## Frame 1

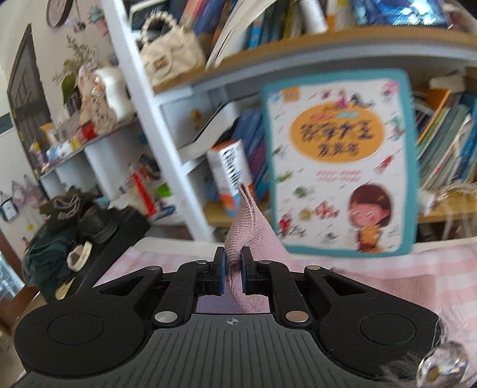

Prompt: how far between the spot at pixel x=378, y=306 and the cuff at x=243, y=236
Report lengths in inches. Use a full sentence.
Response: Going straight from the spot at pixel x=378, y=306 to the cuff at x=243, y=236 covers 3.7 inches.

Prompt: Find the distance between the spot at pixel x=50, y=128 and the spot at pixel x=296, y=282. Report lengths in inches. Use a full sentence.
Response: From the spot at pixel x=50, y=128 to the spot at pixel x=296, y=282 it is 56.3 inches.

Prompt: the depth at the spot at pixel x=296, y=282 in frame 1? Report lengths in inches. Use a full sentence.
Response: From the lens, the spot at pixel x=296, y=282 in frame 1 is about 3.3 inches away.

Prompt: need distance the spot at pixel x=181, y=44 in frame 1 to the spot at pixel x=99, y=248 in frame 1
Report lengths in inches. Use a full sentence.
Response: From the spot at pixel x=181, y=44 in frame 1 to the spot at pixel x=99, y=248 in frame 1 it is 19.7 inches.

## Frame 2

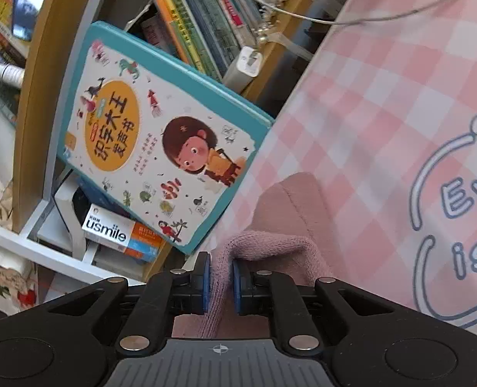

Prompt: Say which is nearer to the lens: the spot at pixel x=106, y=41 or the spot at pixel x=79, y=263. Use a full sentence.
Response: Looking at the spot at pixel x=106, y=41 and the spot at pixel x=79, y=263, what sits nearer the lens is the spot at pixel x=106, y=41.

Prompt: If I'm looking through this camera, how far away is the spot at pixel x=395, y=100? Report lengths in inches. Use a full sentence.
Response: Looking through the camera, the spot at pixel x=395, y=100 is about 6.0 inches away.

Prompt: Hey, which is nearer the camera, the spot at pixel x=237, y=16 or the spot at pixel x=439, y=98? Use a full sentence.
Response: Between the spot at pixel x=237, y=16 and the spot at pixel x=439, y=98, the one more in the foreground is the spot at pixel x=439, y=98.

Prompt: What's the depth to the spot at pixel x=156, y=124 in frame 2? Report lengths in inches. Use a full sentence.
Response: Relative to the camera, the spot at pixel x=156, y=124 in frame 2 sits at a depth of 13.4 inches.

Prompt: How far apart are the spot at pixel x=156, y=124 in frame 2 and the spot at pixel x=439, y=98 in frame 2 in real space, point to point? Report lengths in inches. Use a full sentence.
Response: The real-world distance between the spot at pixel x=156, y=124 in frame 2 and the spot at pixel x=439, y=98 in frame 2 is approximately 12.0 inches.

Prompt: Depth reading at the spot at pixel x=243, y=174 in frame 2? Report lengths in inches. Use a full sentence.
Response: The spot at pixel x=243, y=174 in frame 2 is at a depth of 13.3 inches.

